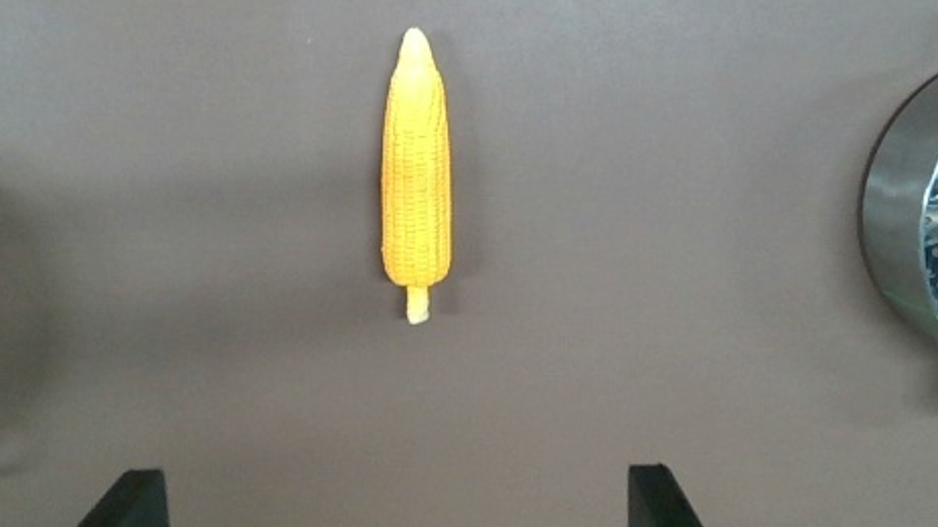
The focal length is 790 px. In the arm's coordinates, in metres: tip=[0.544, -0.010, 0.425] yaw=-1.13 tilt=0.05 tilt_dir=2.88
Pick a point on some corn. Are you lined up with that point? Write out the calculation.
Corn: pixel (418, 181)
Going straight down, the gripper lands at: (448, 193)
Offset right in the picture ≈ -0.020 m
Offset up in the picture ≈ 0.009 m
Picture right, in the arm's axes = (cos(yaw), sin(yaw)) = (cos(-1.13), sin(-1.13)) = (0.427, -0.904)
Picture up, in the arm's axes = (-sin(yaw), cos(yaw)) = (0.904, 0.427)
Move = offset right · picture right + offset up · picture up = -0.020 · (0.427, -0.904) + 0.009 · (0.904, 0.427) = (0.000, 0.022) m
Goal = tip + move = (0.544, -0.010) + (0.000, 0.022) = (0.544, 0.012) m
Distance to move = √(0.000² + 0.022²) = 0.022 m
Lined up (within 0.02 m)? 0.022 ≥ 0.02, so no
